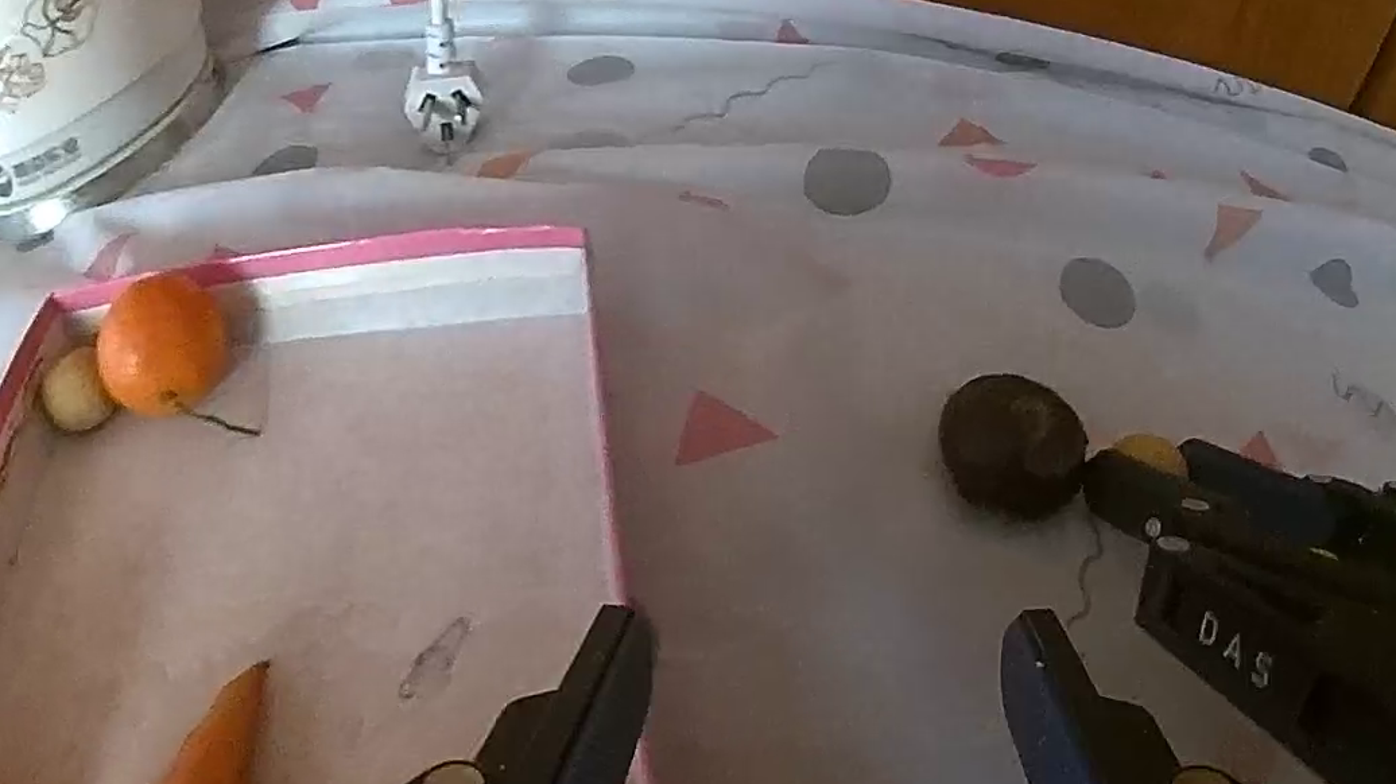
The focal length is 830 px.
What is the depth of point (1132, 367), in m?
0.268
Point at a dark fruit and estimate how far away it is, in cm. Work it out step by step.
Location: (1012, 438)
Edge pixels: (937, 436), (1085, 459)
Size in pixels = sqrt((1085 - 937)^2 + (459 - 436)^2) = 150 px
True size ≈ 4.0 cm
Distance = focal length * true size / size in pixels = 830 * 4.0 / 150 = 22.1 cm
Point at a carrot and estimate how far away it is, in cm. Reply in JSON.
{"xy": [209, 760], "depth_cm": 12.1}
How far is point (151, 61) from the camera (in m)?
0.240
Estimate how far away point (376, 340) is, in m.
0.213
